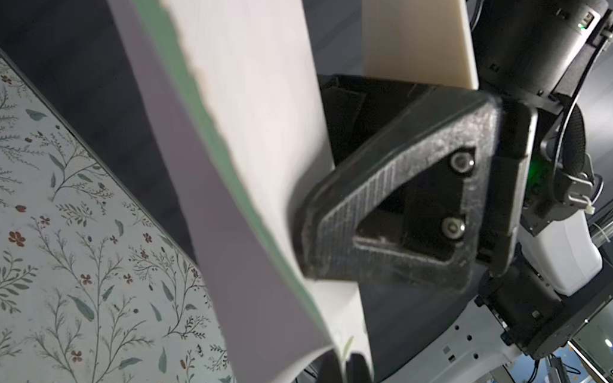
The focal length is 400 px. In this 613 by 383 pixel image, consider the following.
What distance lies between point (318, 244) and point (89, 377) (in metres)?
0.407

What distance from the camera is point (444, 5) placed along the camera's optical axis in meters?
0.124

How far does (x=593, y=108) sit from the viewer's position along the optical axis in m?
0.703

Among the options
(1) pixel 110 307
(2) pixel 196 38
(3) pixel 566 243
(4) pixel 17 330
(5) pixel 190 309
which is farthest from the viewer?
(5) pixel 190 309

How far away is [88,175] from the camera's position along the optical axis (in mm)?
583

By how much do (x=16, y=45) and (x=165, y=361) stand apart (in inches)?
19.89

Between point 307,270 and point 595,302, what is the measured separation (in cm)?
40.5

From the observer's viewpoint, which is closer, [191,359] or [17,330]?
[17,330]

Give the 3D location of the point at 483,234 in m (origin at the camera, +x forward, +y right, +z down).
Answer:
(0.137, 0.062, 0.014)

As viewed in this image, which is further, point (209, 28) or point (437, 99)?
point (437, 99)

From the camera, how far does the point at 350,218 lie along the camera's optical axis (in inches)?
3.86

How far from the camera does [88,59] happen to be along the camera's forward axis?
0.654 m

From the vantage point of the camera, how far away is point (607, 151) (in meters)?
0.735

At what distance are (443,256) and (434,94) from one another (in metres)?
0.048

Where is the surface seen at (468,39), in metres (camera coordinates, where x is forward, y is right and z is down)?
(0.129, 0.056, -0.049)

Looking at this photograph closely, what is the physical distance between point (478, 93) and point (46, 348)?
0.423m

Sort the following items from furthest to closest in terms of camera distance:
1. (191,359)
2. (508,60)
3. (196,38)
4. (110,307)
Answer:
(191,359) → (110,307) → (508,60) → (196,38)

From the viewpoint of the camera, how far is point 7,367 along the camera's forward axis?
0.357 meters

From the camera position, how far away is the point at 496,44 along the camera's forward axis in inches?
7.48

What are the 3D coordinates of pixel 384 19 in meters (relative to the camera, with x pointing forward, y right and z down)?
(0.140, 0.029, -0.059)

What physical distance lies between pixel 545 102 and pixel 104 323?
46.4 cm

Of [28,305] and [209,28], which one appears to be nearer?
[209,28]

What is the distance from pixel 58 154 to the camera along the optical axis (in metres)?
0.558
